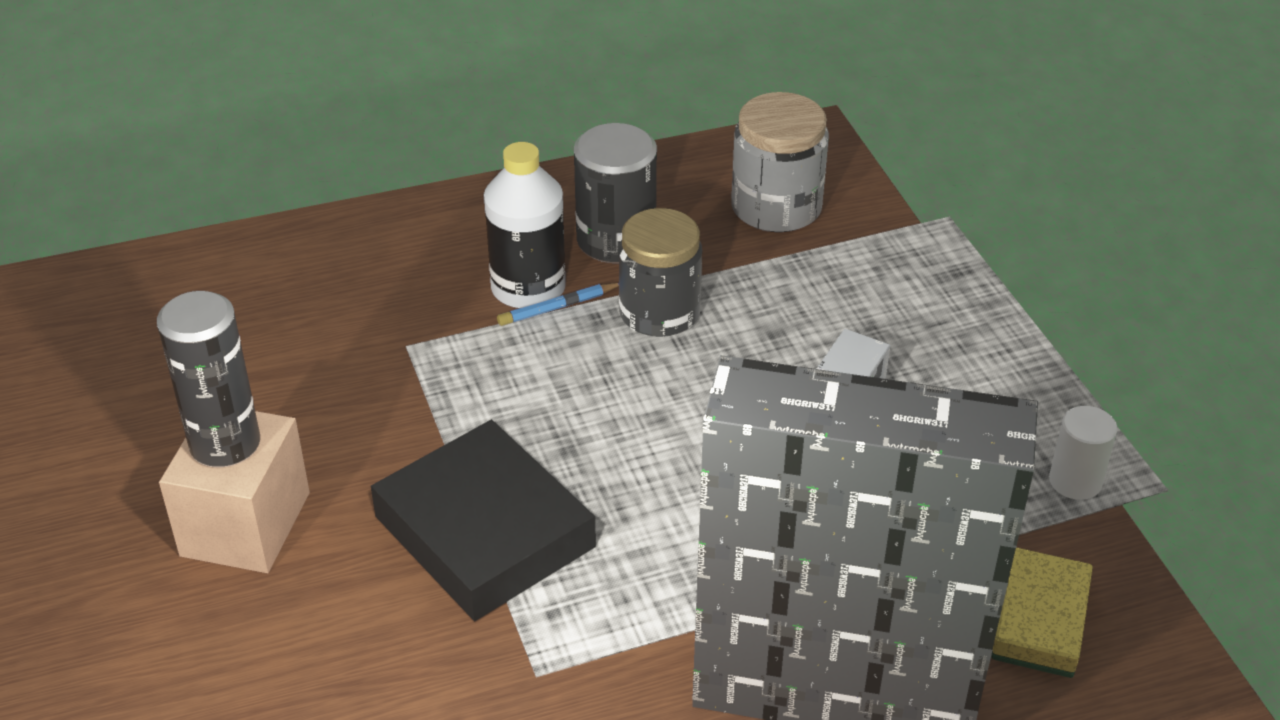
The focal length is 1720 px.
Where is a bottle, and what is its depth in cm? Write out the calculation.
Location: (525, 230)
Edges: (486, 227), (563, 222)
Size in pixels = sqrt((563 - 486)^2 + (227 - 222)^2) = 77 px
True size ≈ 6.6 cm
Depth = focal length * true size / size in pixels = 1720 * 6.6 / 77 = 147.4 cm
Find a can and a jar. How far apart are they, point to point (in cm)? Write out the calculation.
Can: at (209, 378), depth ≈ 120.9 cm
Jar: at (660, 272), depth ≈ 145.0 cm
Offset in the image plane ≈ 33.2 cm
Depth offset = 145.0 - 120.9 = 24.1 cm
Distance = sqrt(offset in the image plane^2 + depth offset^2) = sqrt(33.2^2 + 24.1^2) = 41.0 cm
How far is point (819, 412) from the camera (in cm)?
102.9
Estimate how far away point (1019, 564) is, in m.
1.287
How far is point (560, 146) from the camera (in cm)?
314.5
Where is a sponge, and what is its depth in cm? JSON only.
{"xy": [1043, 613], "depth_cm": 125.3}
